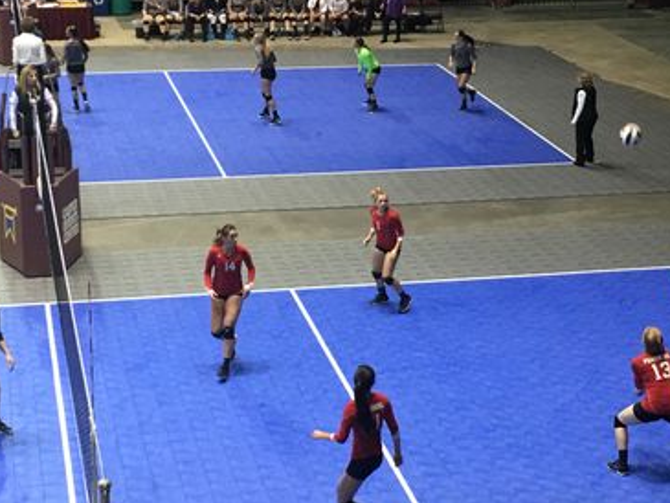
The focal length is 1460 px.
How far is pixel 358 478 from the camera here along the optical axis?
13.3 m

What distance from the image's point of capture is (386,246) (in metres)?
19.6

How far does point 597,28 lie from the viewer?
41294 mm

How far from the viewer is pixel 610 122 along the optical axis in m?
30.5

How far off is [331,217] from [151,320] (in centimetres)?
551

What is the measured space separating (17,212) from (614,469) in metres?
9.74

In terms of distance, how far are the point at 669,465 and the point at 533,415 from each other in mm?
1751

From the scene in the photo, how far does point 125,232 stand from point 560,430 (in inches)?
370

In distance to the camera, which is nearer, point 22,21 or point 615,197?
point 615,197

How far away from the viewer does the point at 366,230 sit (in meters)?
23.5

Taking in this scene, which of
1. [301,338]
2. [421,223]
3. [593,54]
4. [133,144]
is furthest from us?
[593,54]

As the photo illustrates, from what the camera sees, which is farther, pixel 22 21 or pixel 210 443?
pixel 22 21

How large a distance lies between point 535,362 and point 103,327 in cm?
555

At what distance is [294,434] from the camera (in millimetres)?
15905

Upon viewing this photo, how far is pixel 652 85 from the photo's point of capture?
3401 centimetres

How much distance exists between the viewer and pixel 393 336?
18.8 m

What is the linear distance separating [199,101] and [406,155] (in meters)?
6.05

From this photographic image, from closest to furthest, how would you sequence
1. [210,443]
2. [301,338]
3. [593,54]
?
[210,443] → [301,338] → [593,54]

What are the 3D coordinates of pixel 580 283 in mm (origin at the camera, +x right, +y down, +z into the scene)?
(3538, 463, 20930)

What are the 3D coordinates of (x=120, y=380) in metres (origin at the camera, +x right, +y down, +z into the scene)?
(-2.51, 1.51, 17.28)

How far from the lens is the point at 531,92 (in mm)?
33245

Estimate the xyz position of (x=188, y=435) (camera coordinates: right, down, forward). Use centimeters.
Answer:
(-157, 197, 1579)

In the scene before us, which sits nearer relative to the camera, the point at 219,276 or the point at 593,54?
the point at 219,276
